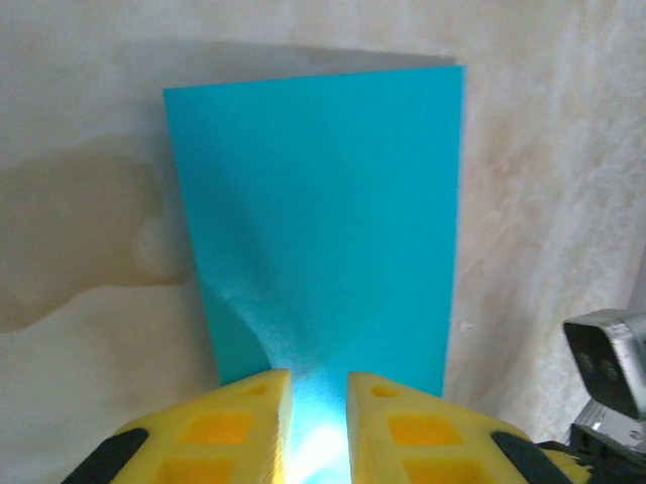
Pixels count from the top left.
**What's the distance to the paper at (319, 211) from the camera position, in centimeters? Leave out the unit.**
9.2

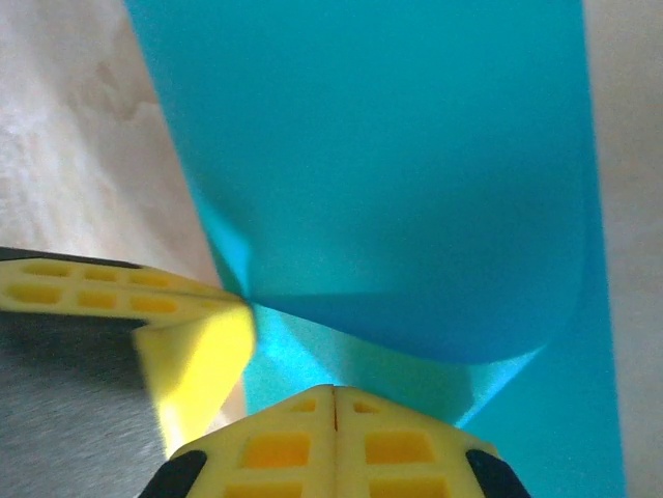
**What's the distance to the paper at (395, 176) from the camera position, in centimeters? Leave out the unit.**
7.5

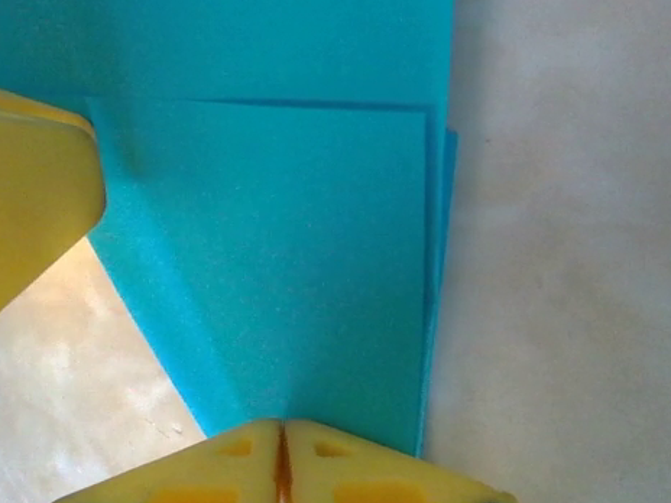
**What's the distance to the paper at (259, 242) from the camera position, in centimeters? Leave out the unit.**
8.8

